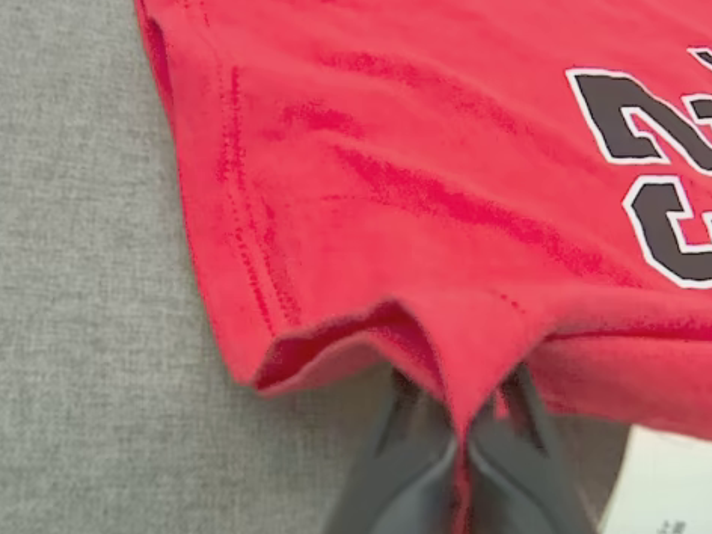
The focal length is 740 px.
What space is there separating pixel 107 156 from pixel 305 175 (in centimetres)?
4.9

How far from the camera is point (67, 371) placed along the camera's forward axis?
161mm

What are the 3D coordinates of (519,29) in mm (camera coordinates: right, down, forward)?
(61, -89, 272)

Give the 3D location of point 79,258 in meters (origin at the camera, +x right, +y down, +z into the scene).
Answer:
(-0.062, -0.002, 0.174)

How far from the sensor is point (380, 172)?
8.29 inches

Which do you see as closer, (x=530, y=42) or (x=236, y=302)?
(x=236, y=302)

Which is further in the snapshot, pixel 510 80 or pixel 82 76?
pixel 510 80

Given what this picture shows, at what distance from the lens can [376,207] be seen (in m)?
0.205

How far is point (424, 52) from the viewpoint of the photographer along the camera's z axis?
246 mm

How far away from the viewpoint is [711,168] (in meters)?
0.261

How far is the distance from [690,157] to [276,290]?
17.1cm

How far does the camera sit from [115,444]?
157 millimetres

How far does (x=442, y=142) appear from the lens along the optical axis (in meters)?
0.228

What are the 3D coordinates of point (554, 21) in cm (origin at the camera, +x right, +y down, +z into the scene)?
(7.8, -9.6, 28.5)

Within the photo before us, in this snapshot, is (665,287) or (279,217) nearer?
(279,217)

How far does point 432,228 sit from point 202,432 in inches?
3.34

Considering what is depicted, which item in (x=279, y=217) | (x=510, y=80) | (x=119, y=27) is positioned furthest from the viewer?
(x=510, y=80)

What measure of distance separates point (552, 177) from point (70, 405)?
0.157m

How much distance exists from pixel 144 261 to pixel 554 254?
11.6 cm

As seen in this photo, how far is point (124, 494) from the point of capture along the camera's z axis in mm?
153

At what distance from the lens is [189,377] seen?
0.168 metres

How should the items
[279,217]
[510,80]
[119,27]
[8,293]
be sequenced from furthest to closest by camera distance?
[510,80] → [119,27] → [279,217] → [8,293]

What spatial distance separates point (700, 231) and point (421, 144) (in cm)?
10.3
